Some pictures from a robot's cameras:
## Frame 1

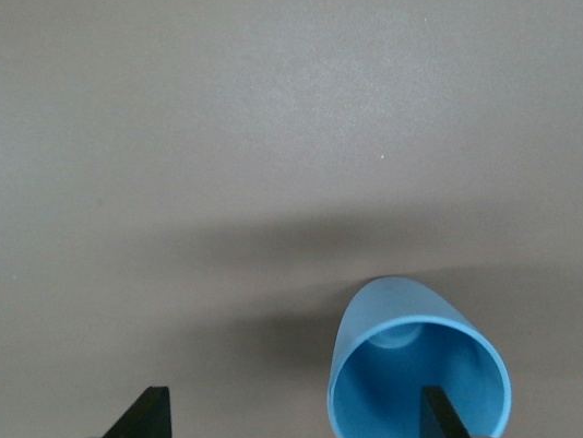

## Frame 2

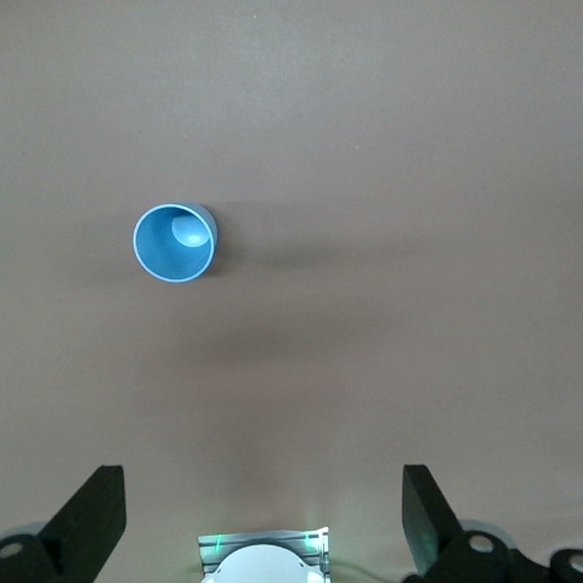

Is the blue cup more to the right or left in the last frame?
Left
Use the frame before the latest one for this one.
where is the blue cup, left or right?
Right
